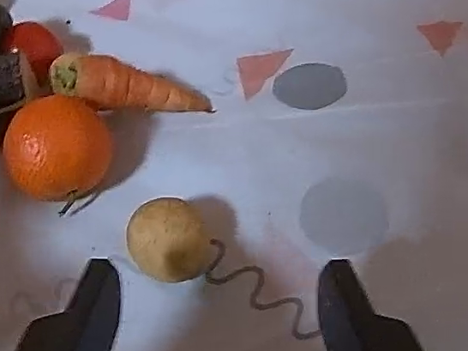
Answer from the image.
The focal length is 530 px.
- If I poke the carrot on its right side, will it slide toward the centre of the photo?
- no
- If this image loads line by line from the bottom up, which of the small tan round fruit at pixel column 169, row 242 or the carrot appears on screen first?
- the small tan round fruit
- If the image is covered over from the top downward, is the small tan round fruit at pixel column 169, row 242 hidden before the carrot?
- no
